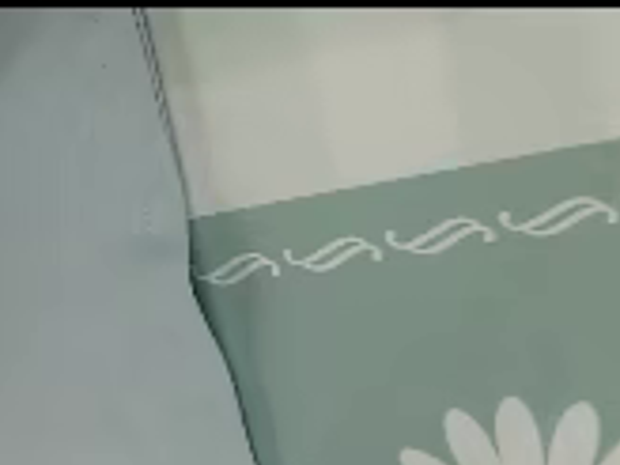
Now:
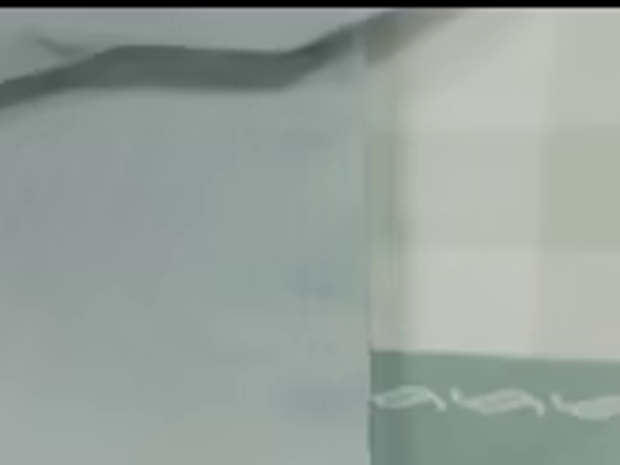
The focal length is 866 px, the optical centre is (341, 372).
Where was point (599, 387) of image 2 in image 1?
[552, 190]
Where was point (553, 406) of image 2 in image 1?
[504, 227]
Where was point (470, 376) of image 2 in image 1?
[401, 210]
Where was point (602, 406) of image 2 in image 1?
[562, 215]
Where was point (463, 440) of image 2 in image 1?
[411, 298]
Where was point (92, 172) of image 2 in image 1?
out of view
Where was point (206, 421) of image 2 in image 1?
[131, 335]
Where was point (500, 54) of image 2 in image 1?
out of view
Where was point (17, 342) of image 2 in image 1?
out of view
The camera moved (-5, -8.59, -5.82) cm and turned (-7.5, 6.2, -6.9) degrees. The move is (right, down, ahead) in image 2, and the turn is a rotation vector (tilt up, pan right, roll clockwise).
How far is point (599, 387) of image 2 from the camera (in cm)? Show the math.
Match in image 1: (552, 190)
Lens distortion: small
Corrected for the turn = (552, 190) rotated by (7.5, -6.2, 6.9) degrees = (488, 95)
Parallax in y = 95 - 387 = -292 px
Pixels from centre = 95 - 372 = -277 px
Depth = (focal length × move down - pixels from centre × move ahead) / parallax = (866 × (-8.59) - (-277) × (-5.82)) / (-292) = (-7438.94 - 1612.14) / (-292) = -9051.08 / (-292) = 31.0 cm
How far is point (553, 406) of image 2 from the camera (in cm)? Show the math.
Match in image 1: (504, 227)
Lens distortion: small
Corrected for the turn = (504, 227) rotated by (7.5, -6.2, 6.9) degrees = (435, 126)
Parallax in y = 126 - 406 = -280 px
Pixels from centre = 126 - 372 = -246 px
Depth = (focal length × move down - pixels from centre × move ahead) / parallax = (866 × (-8.59) - (-246) × (-5.82)) / (-280) = (-7438.94 - 1431.72) / (-280) = -8870.66 / (-280) = 31.7 cm
